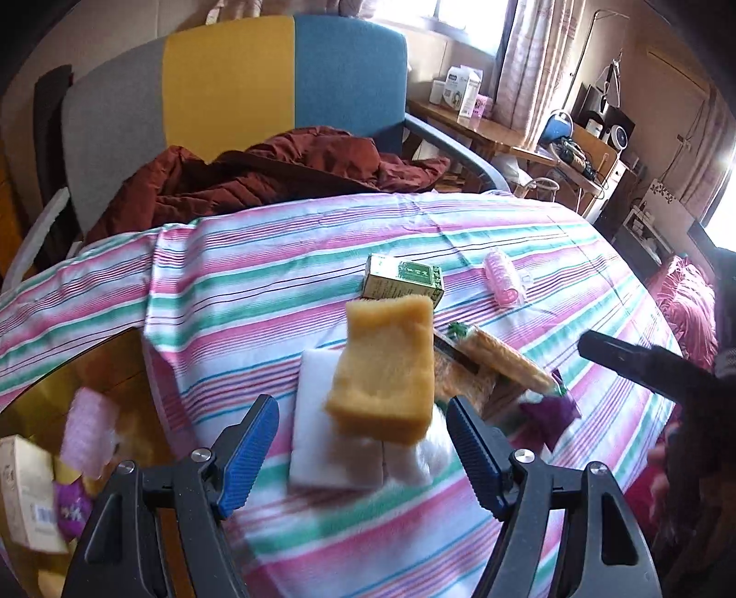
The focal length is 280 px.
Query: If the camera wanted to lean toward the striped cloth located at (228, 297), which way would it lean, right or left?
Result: left
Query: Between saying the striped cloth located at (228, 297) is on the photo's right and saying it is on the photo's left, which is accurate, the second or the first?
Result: the second
